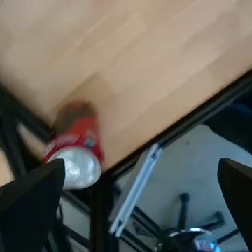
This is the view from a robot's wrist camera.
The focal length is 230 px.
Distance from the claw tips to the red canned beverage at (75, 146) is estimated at 5.2 inches.
